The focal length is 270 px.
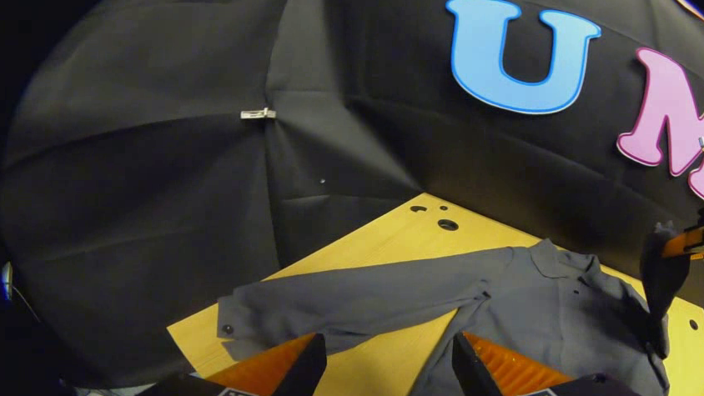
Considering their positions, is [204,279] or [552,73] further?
[204,279]

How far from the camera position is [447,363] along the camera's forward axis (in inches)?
10.16

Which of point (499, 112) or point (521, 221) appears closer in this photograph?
point (499, 112)

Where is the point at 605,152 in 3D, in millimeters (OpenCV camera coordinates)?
(504, -126, 351)

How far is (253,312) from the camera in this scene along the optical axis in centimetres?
30.4

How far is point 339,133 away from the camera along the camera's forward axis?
2.470ft

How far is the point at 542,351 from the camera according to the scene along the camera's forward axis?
242mm

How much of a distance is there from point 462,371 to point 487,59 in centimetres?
59.8

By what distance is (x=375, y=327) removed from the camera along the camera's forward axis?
1.052ft

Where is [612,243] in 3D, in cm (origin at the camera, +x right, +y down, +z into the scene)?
(62.7, 10.8, 40.8)

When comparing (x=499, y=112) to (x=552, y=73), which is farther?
(x=499, y=112)

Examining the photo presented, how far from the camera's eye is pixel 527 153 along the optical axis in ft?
1.614

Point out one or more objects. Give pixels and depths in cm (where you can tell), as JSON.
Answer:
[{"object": "black cloth wall", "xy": [150, 163]}, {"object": "yellow wooden table", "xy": [375, 388], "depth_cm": 23.0}, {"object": "grey long-sleeved garment", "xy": [525, 305], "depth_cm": 33.7}]

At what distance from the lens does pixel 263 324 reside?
0.292 meters

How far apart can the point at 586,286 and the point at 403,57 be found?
2.430 ft

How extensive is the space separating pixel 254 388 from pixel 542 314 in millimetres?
438

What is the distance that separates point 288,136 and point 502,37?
616mm

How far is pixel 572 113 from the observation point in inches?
14.70
